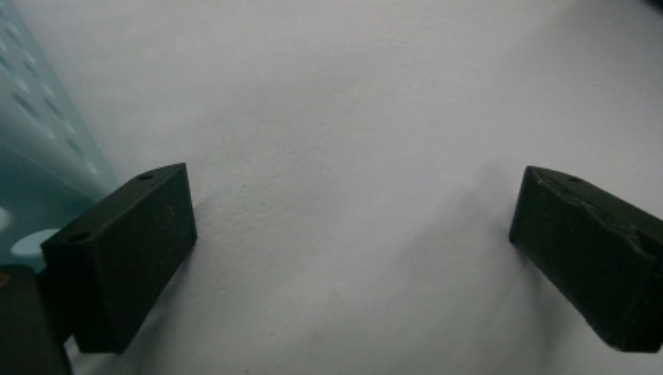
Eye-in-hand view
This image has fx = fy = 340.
> pixel (385, 250) vs pixel (50, 199), which is further away
Pixel (385, 250).
> Which of pixel (488, 33) and pixel (196, 255) is at the front, depth-wise?
Pixel (196, 255).
> Guess how far pixel (199, 341) is from the lens. I need it in cm.
~8.7 cm.
> For this image, determine the depth of pixel (316, 342). I need it in cm.
~8.8 cm.
